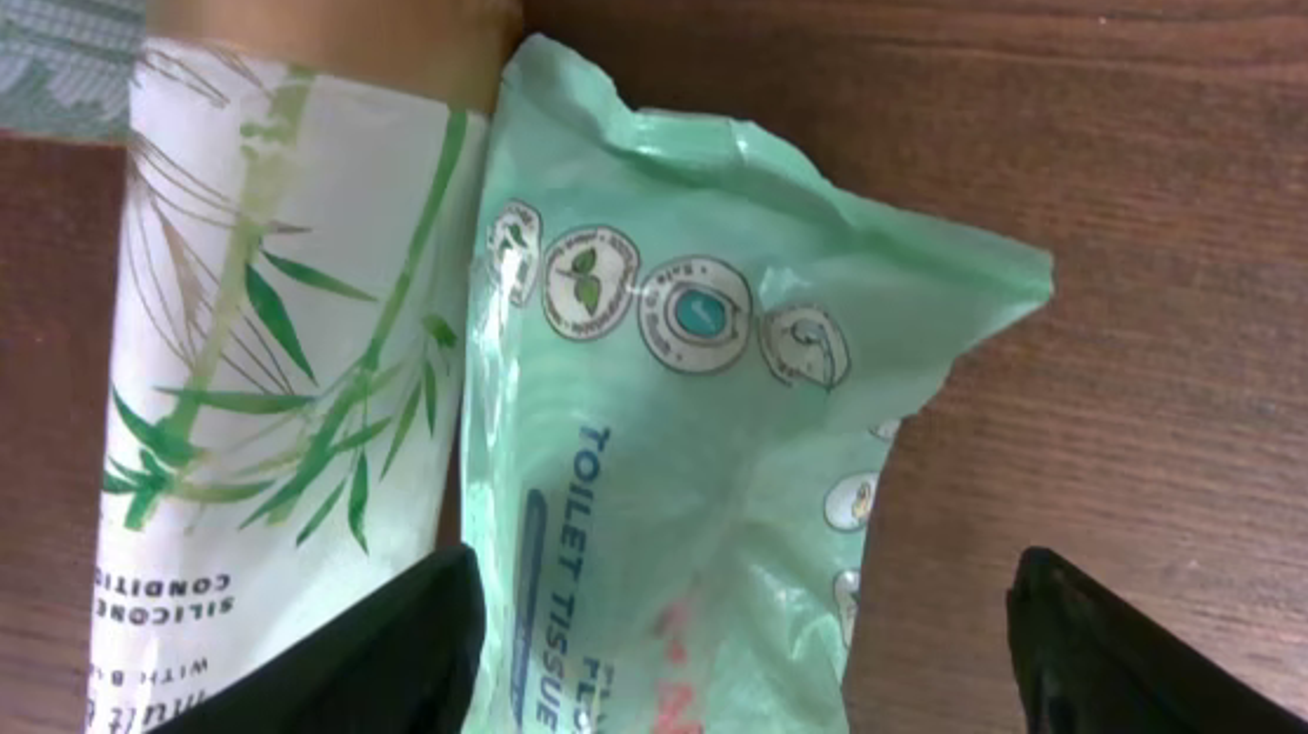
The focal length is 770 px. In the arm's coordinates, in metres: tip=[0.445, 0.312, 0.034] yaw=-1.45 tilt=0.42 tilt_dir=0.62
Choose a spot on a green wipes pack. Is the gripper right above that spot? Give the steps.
Green wipes pack: at (730, 314)
Spot straight below the gripper: (739, 588)
Offset right in the picture ≈ 0.000 m
Offset up in the picture ≈ 0.034 m
Picture right, in the arm's axes = (cos(yaw), sin(yaw)) = (cos(-1.45), sin(-1.45)) = (0.121, -0.993)
Picture up, in the arm's axes = (-sin(yaw), cos(yaw)) = (0.993, 0.121)
Move = offset right × picture right + offset up × picture up = 0.000 × (0.121, -0.993) + 0.034 × (0.993, 0.121) = (0.034, 0.004) m
Target = tip + move = (0.445, 0.312) + (0.034, 0.004) = (0.479, 0.316) m
Length of the move = √(0.034² + 0.004²) = 0.034 m
Lined up (within 0.02 m)? 0.034 ≥ 0.02, so no
